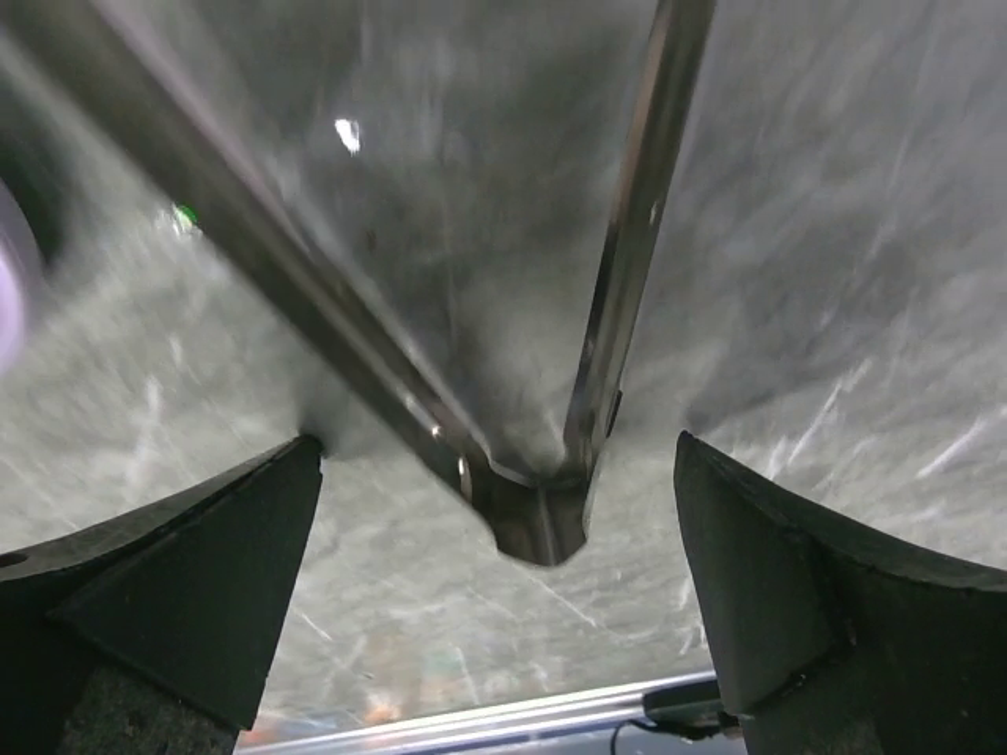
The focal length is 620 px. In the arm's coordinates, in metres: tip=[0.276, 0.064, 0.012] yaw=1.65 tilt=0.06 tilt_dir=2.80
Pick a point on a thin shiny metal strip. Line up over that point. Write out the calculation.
Thin shiny metal strip: pixel (595, 708)
Where the gripper would land: (492, 441)
Error right in the image ≈ 0.048 m
Error up in the image ≈ -0.257 m
Image right, in the arm's axes = (cos(yaw), sin(yaw)) = (cos(1.65), sin(1.65)) = (-0.079, 0.997)
Image up, in the arm's axes = (-sin(yaw), cos(yaw)) = (-0.997, -0.079)
Move = error right × image right + error up × image up = 0.048 × (-0.079, 0.997) + (-0.257) × (-0.997, -0.079) = (0.252, 0.068) m
New position = tip + move = (0.276, 0.064) + (0.252, 0.068) = (0.528, 0.132) m
Distance to move = √(0.252² + 0.068²) = 0.261 m
Already lined up (within 0.02 m)? 0.261 ≥ 0.02, so no
